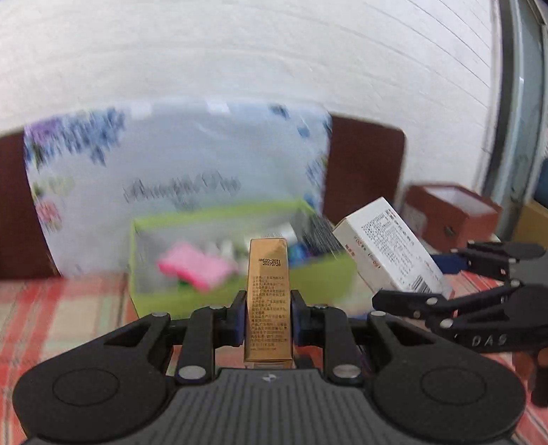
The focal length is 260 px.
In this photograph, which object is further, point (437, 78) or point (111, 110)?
point (437, 78)

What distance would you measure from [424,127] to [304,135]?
0.349m

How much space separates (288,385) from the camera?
0.055 meters

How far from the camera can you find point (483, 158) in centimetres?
69.6

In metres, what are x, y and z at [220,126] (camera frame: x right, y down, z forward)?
(-0.075, -0.136, 0.348)

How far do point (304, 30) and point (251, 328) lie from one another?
43.3 centimetres

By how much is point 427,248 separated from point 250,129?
0.449 metres

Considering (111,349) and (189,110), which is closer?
(111,349)

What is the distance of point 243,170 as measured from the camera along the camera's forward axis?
1.281 feet

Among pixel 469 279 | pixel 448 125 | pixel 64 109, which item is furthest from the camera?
pixel 448 125

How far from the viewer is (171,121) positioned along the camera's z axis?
31.8cm

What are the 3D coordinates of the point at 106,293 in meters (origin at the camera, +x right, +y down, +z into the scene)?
(-0.248, 0.103, 0.321)

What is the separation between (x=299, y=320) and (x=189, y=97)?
0.344 metres

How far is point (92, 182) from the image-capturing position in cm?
30.2

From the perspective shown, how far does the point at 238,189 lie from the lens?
1.312 ft

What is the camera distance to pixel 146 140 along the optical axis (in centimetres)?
31.4

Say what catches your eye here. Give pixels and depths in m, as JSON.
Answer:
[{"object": "lime-green open box", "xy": [328, 275], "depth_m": 0.316}, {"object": "narrow gold box", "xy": [267, 297], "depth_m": 0.124}, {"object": "pink packet", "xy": [195, 268], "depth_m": 0.263}, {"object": "red-brown open box", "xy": [448, 212], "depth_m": 0.472}, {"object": "large floral-printed bag", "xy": [173, 169], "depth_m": 0.347}]

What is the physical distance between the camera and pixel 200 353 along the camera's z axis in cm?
6.7
